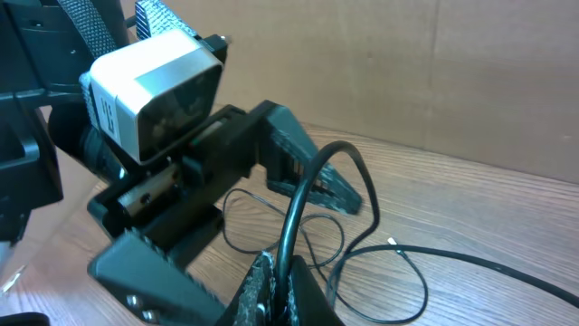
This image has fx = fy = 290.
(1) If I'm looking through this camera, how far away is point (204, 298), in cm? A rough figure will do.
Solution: Close to 12 centimetres.
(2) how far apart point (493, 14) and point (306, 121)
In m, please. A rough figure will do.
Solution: Just about 0.47 metres.
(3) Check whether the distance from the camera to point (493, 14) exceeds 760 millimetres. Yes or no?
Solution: no
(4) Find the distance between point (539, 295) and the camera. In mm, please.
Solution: Maybe 431 millimetres.
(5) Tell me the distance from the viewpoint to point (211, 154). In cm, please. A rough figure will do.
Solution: Around 16 centimetres.
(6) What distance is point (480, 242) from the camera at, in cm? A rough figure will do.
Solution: I'd say 49 centimetres.
